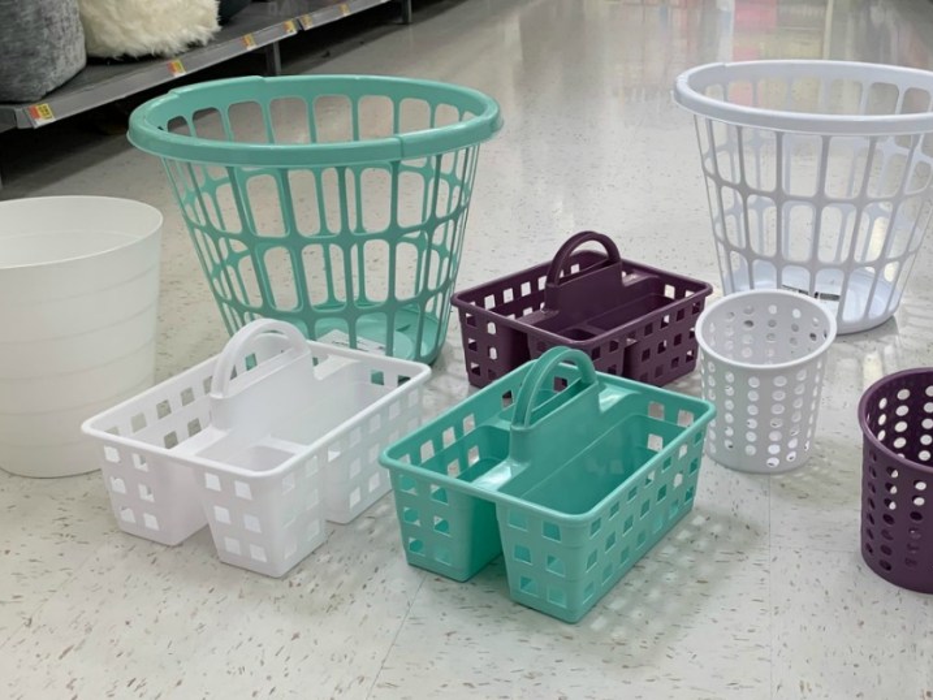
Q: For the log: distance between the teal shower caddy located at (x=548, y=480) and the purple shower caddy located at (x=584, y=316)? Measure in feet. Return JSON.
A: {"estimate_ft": 1.2}
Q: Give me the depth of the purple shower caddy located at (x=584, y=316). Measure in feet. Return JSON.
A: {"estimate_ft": 6.0}
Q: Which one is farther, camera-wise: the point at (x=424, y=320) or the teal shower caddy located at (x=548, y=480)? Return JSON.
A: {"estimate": "point at (x=424, y=320)"}
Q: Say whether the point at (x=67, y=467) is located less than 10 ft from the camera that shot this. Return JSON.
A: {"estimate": true}
